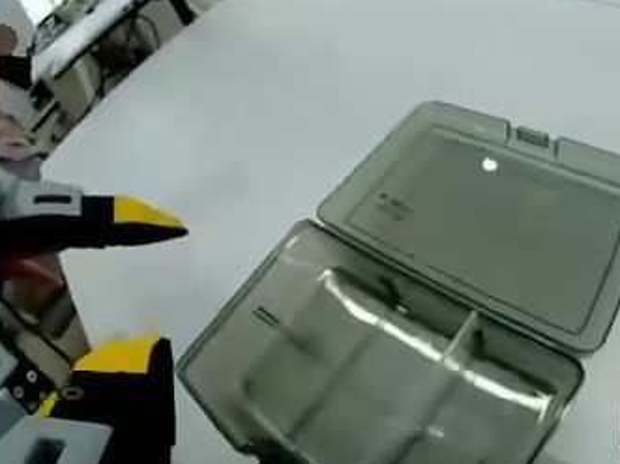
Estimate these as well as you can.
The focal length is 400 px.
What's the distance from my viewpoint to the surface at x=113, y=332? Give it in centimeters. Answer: 30.2 cm.
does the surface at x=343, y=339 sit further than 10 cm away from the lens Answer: Yes.
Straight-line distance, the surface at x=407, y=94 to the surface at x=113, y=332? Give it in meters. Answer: 0.322 m.
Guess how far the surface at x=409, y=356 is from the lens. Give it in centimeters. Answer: 19.6 cm.
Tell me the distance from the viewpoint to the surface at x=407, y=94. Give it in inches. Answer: 12.2 in.
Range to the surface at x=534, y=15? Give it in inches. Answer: 11.9 in.
